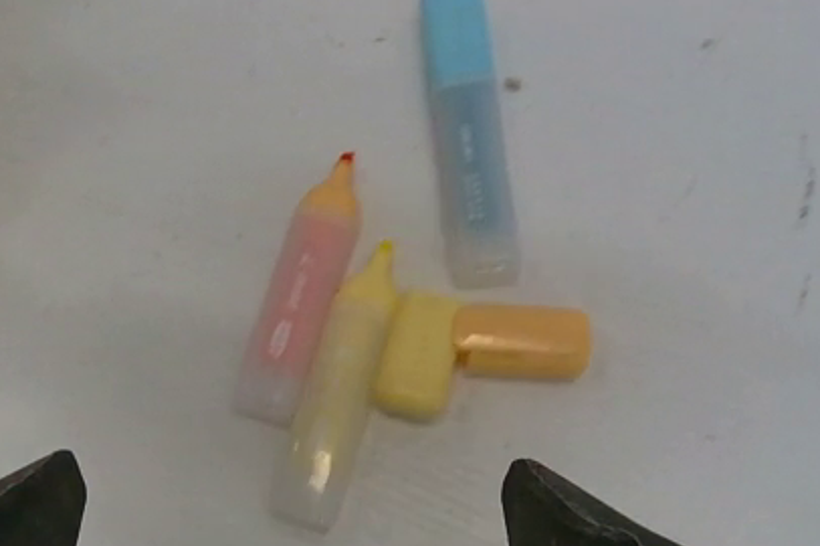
Only counting the approach direction, the yellow-orange cap at (499, 338) is forward of the fingertip plane by 0.096 meters.
The lateral offset of the blue pen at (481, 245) from the gripper fingertips is 0.060 meters right.
Along the gripper's pointing direction, the blue pen lies ahead of the fingertips by 0.131 meters.
Relative to my fingers, the yellow-orange cap at (499, 338) is on my right.
